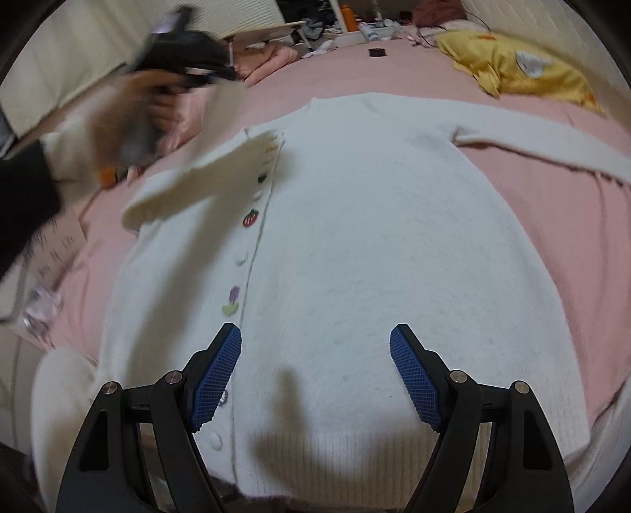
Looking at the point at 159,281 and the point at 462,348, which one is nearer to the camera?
the point at 462,348

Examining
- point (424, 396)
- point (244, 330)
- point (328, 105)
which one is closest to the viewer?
point (424, 396)

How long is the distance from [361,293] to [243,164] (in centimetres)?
29.9

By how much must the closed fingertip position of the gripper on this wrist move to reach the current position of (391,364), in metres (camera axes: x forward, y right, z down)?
(0.005, 0.045, 0.024)

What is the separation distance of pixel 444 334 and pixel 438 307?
0.062 feet

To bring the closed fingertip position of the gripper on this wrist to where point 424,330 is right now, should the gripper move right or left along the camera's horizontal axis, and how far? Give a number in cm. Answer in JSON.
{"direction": "right", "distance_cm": 6.8}

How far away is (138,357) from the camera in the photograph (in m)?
0.207

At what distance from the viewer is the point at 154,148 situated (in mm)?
155

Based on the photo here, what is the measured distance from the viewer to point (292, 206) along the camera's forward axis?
9.77 inches

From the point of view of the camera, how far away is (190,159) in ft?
1.675

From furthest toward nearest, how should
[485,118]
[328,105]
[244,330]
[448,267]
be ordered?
[328,105], [485,118], [244,330], [448,267]

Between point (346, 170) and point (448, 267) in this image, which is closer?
point (448, 267)

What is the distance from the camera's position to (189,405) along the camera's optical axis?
0.198 ft

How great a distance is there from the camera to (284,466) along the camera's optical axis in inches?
4.54

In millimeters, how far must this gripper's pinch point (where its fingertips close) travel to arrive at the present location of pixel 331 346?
31

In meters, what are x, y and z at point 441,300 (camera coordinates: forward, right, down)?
(0.143, 0.084, 0.023)

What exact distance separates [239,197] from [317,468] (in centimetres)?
30.1

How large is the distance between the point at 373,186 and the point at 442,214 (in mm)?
77

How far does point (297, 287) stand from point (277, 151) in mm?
246

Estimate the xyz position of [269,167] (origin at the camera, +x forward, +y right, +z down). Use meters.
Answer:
(0.316, -0.062, -0.135)

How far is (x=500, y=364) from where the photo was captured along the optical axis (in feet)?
0.346

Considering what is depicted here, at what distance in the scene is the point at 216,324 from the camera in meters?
0.193

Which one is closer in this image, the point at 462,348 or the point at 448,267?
the point at 462,348

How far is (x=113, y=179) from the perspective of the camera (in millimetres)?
717

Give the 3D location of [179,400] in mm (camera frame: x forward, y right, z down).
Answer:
(62, -45, 45)

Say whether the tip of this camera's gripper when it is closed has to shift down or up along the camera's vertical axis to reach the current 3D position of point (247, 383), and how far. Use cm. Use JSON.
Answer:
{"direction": "down", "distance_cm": 4.8}
